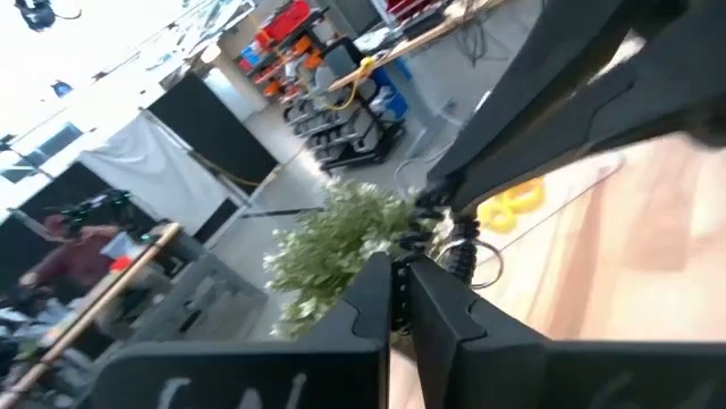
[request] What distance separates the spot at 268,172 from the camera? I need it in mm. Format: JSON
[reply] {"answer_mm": 5040}
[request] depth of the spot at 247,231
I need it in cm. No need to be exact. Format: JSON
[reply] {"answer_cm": 414}
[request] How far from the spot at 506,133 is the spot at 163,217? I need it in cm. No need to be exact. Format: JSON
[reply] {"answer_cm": 474}
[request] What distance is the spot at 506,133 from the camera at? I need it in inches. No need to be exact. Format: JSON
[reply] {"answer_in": 4}
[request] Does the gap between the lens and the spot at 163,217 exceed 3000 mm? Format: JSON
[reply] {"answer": true}
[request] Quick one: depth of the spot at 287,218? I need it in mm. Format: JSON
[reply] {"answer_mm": 3632}
